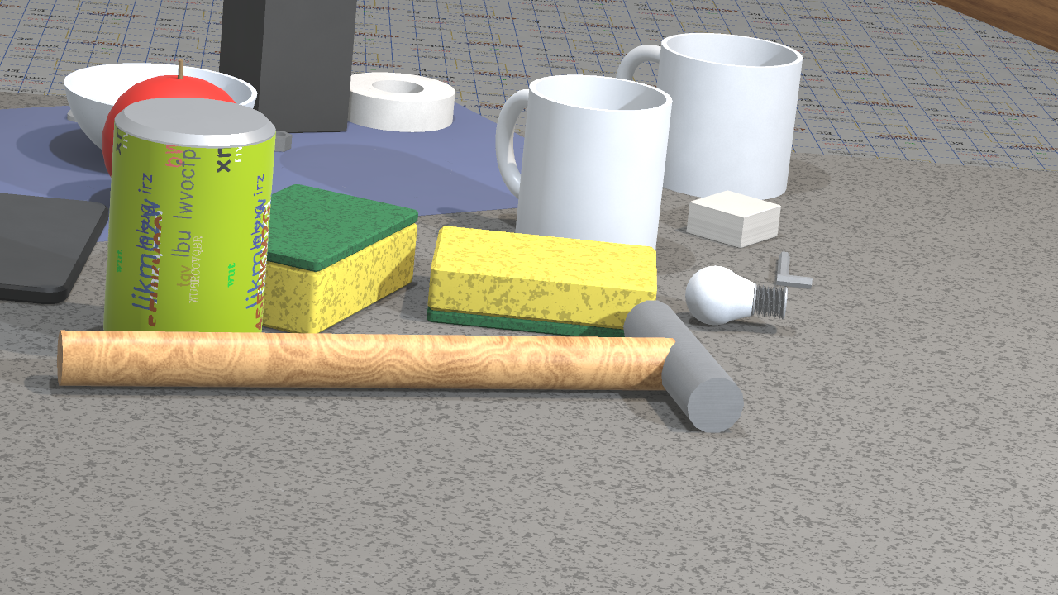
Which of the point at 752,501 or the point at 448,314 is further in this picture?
the point at 448,314

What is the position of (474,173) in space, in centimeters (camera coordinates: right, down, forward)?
(-3.1, -7.2, 174.5)

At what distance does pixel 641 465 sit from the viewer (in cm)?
131.6

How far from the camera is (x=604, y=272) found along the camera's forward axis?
1.484 m

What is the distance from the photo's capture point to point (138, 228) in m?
1.366

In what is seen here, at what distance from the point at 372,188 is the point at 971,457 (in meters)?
0.458

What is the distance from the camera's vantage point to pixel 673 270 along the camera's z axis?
159.9cm

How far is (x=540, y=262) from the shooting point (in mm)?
1490

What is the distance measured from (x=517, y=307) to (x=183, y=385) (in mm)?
198

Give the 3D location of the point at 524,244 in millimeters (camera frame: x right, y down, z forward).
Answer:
(-2, -27, 1517)

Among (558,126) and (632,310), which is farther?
(558,126)

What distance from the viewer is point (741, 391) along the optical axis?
1.423m

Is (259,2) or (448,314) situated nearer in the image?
(448,314)

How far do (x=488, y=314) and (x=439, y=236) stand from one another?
0.211 feet

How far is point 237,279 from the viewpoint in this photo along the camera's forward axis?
54.29 inches

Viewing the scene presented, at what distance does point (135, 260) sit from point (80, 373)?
6.8 cm

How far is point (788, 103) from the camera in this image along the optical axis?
5.714 ft
